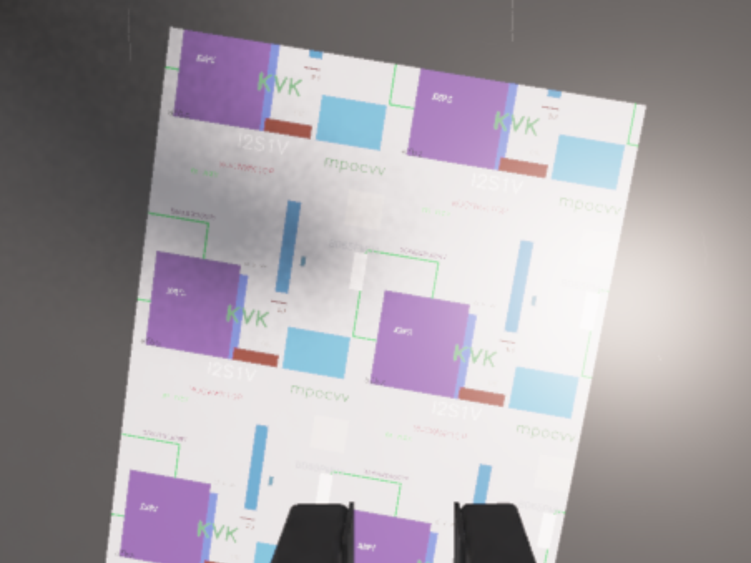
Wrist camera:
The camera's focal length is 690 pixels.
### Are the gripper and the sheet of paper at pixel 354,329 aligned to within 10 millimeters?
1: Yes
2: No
2

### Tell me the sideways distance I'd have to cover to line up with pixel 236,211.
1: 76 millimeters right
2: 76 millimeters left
2

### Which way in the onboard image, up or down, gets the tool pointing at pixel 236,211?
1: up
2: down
1

